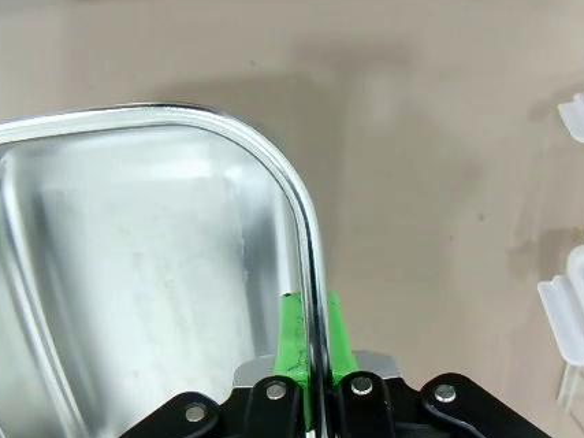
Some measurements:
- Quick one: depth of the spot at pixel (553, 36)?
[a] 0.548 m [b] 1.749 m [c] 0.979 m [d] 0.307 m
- d
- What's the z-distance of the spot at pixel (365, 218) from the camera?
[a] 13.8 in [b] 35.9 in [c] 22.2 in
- a
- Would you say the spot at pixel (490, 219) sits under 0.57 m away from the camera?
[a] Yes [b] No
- a
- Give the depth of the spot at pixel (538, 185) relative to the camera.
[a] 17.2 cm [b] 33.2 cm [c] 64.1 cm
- b
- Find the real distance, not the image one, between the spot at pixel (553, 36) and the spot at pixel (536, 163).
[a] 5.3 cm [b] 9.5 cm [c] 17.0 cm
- b
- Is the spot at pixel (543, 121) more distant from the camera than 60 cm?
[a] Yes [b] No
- b
